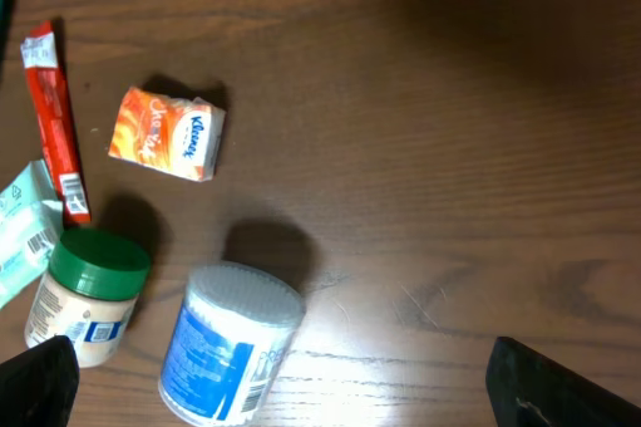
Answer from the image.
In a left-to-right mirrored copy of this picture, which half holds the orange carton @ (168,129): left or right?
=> Right
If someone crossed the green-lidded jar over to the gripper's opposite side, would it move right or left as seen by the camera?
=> Right
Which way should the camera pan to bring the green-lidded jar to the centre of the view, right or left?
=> Left
